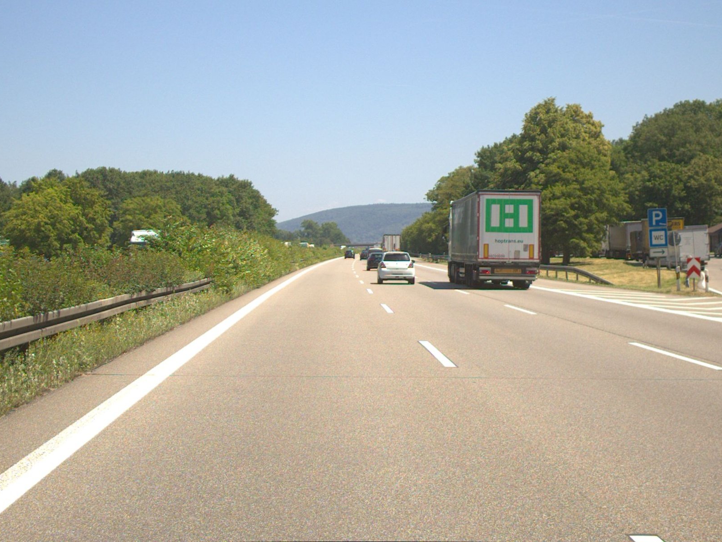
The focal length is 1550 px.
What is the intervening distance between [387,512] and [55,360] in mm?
9609

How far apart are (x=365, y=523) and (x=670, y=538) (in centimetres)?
168

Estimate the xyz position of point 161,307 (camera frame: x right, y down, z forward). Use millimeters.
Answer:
(-3935, 711, 30446)

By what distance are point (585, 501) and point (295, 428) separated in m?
4.20

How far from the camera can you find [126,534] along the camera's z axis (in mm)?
8195

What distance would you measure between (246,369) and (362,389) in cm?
283

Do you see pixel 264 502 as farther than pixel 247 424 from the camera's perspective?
No

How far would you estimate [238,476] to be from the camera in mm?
10339

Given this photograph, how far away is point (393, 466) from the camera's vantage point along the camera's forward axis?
10.9 metres

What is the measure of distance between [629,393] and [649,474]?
617 cm

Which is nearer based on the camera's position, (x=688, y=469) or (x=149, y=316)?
(x=688, y=469)

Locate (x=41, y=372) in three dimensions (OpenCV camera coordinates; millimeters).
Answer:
(-3292, 1039, 15938)

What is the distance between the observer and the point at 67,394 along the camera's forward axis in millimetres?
15948

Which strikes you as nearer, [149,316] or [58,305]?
[58,305]

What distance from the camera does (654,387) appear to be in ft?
57.4

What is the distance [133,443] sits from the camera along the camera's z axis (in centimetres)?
1204

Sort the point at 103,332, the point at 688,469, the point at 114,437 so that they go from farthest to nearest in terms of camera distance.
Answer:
the point at 103,332 > the point at 114,437 > the point at 688,469

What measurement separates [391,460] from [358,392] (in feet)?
17.4

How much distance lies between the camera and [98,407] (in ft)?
47.9

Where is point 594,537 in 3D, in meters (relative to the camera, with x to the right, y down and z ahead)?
(1.26, 1.43, 8.36)

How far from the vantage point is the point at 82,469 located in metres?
10.5

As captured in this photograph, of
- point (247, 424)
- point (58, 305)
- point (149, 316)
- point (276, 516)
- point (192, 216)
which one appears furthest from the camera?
point (192, 216)

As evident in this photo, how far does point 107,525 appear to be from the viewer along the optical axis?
863 cm
